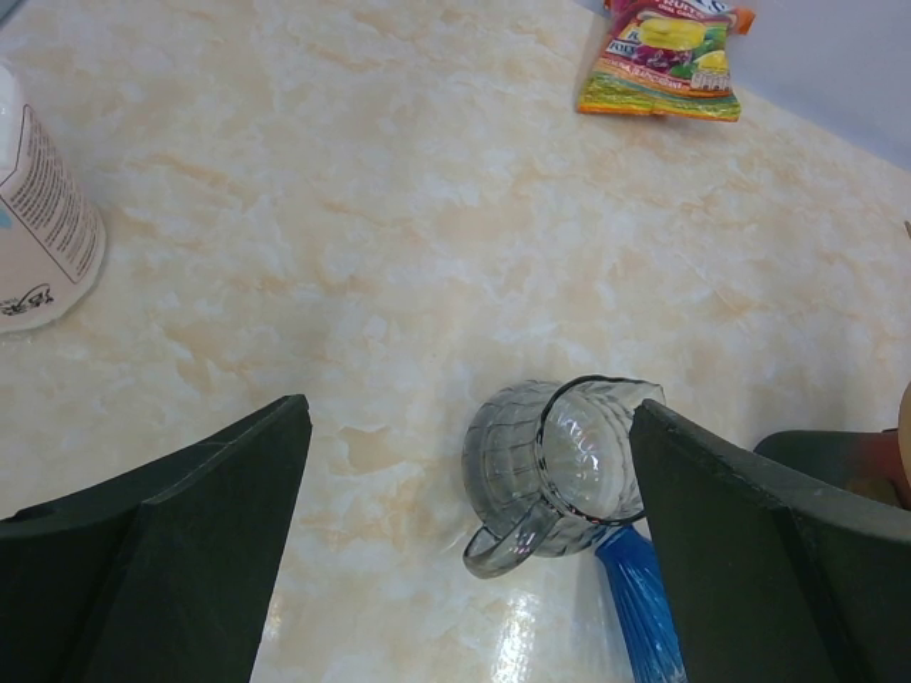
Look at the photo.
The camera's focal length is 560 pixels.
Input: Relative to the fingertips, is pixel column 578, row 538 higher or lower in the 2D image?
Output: lower
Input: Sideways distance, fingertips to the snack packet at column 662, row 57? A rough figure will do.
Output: right by 160 millimetres
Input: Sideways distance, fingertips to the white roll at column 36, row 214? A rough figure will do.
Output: left by 204 millimetres
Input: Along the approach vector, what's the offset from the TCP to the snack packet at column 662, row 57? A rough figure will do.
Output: about 394 millimetres
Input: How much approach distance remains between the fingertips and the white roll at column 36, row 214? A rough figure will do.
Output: about 130 millimetres
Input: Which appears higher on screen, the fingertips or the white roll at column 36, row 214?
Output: the white roll at column 36, row 214
